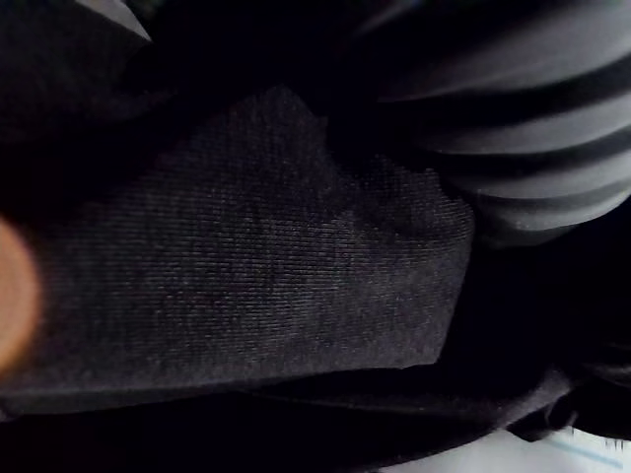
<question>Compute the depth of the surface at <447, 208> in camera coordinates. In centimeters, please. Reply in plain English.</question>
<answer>About 6.5 centimetres from the camera.</answer>
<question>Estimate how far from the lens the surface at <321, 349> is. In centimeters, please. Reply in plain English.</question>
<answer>Looks like 6.5 centimetres.</answer>
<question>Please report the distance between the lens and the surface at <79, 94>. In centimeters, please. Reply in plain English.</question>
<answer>Close to 5.2 centimetres.</answer>
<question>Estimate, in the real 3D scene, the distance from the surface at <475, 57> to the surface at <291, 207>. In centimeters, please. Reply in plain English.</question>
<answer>The distance is about 3.8 centimetres.</answer>
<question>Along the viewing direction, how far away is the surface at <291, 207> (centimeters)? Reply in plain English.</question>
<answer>5.6 centimetres or so.</answer>
